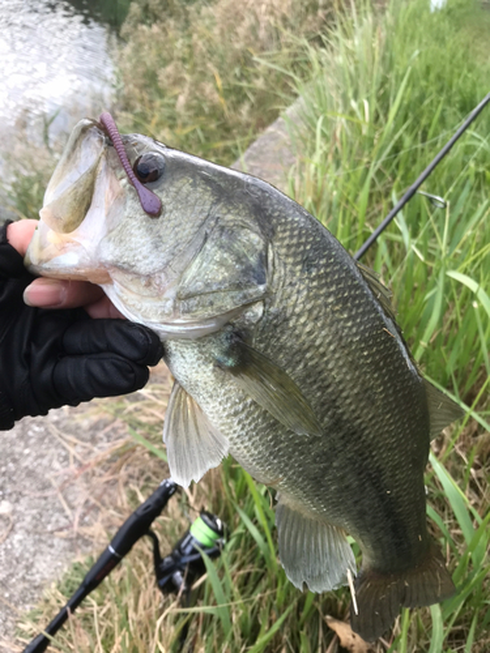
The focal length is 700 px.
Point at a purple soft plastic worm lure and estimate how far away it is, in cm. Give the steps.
Position in the image: (141, 191)
Opposite edges: (102, 114), (156, 217)
Apparent size = sqrt((156 - 102)^2 + (217 - 114)^2) = 116 px
Actual size ≈ 8.3 cm
Distance from the camera = focal length * actual size / apparent size = 700 * 8.3 / 116 = 50.1 cm
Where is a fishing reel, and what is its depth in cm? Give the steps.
Position in the image: (188, 554)
Opposite edges: (160, 588), (218, 517)
Apparent size = sqrt((218 - 160)^2 + (588 - 517)^2) = 92 px
Actual size ≈ 9.2 cm
Distance from the camera = focal length * actual size / apparent size = 700 * 9.2 / 92 = 70.0 cm
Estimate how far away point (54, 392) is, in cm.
55.9
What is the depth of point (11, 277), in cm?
54.0
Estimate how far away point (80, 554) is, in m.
0.791
